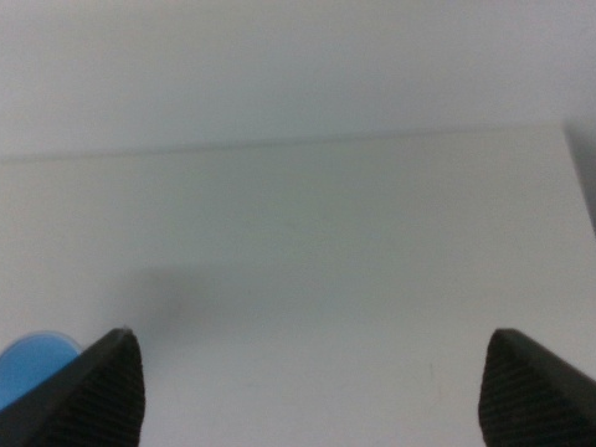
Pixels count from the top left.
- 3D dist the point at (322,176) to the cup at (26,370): 30.4 cm.
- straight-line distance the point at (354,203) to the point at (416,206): 5.6 cm.
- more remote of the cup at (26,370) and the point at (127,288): The point at (127,288).
